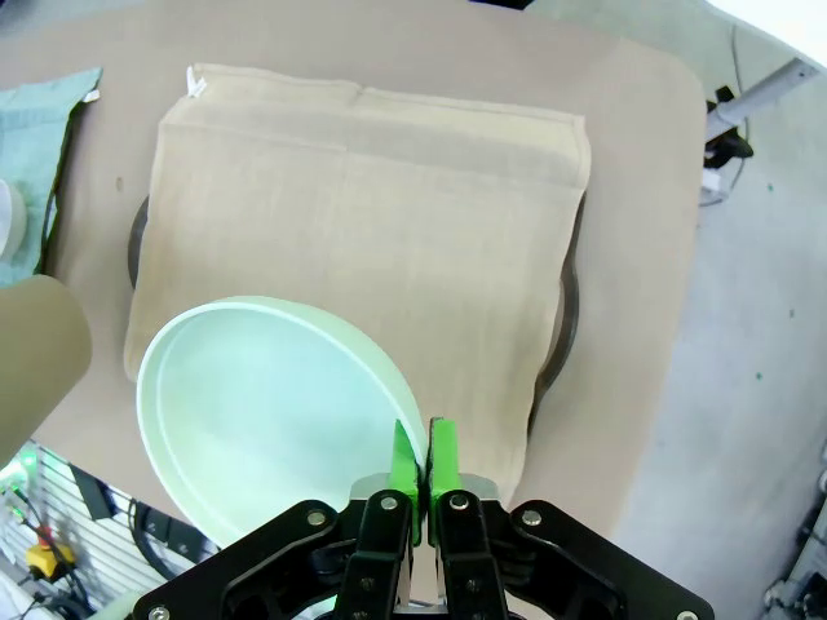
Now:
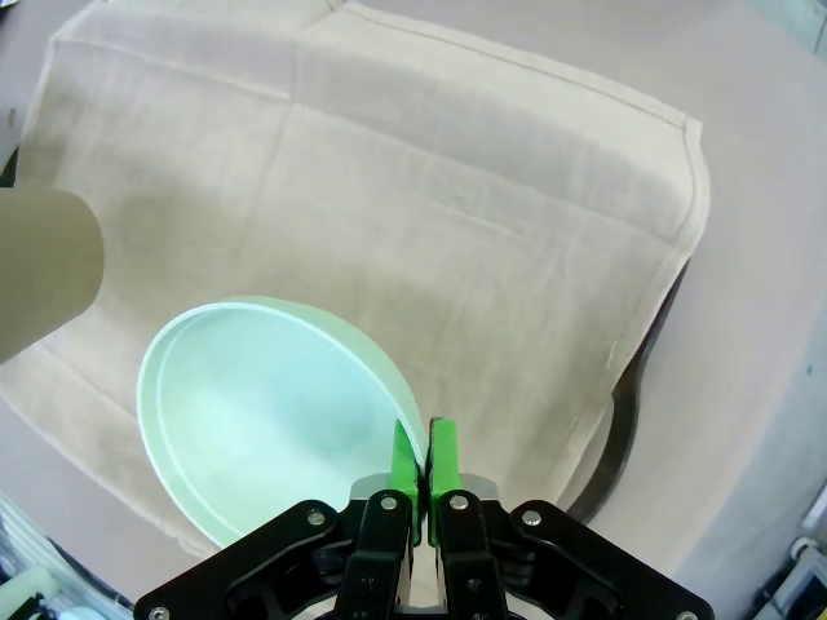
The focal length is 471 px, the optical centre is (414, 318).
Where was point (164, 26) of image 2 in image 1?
[254, 112]
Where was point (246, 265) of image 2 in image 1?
[335, 247]
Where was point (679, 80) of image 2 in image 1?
[564, 96]
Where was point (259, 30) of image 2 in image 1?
[321, 110]
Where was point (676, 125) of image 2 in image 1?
[567, 122]
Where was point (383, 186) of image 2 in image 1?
[409, 189]
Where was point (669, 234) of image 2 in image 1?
[570, 181]
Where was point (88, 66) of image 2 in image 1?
[194, 141]
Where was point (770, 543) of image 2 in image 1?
[796, 480]
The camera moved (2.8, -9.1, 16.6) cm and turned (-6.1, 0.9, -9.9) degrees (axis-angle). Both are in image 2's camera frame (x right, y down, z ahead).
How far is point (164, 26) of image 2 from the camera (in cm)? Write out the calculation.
In image 1: (254, 112)
Lens distortion: too large to triangulate
Depth ≈ 21.2 cm
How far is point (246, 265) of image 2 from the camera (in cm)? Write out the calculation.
In image 1: (335, 247)
Lens distortion: too large to triangulate
Depth ≈ 24.0 cm
